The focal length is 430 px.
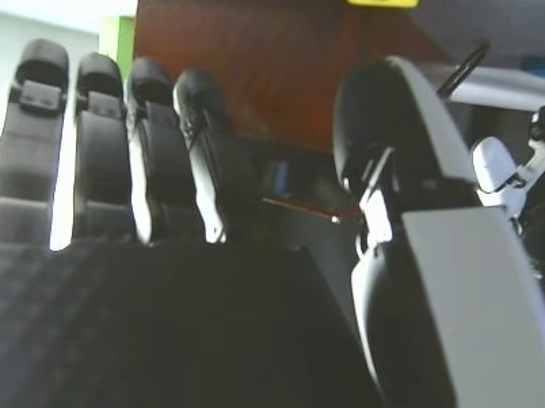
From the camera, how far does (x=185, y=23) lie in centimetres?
20.7

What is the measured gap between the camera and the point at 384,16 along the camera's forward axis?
0.18 m

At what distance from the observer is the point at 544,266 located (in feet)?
2.22

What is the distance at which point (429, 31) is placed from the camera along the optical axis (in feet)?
0.72

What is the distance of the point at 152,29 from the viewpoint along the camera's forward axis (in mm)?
214

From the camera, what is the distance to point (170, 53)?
20.9cm

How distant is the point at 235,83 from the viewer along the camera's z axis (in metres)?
0.20

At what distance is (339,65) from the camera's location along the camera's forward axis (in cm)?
17.8

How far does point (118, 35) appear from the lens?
1.029 feet
